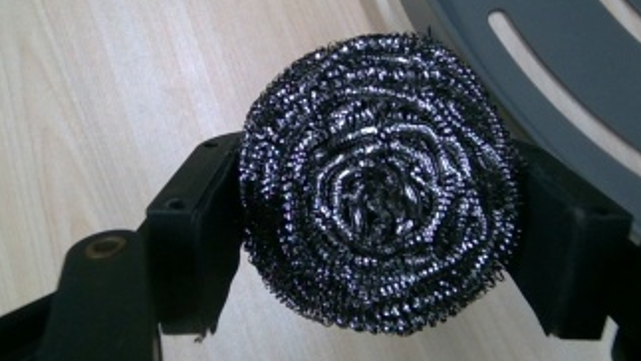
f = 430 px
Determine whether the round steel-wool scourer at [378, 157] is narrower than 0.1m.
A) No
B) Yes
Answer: B
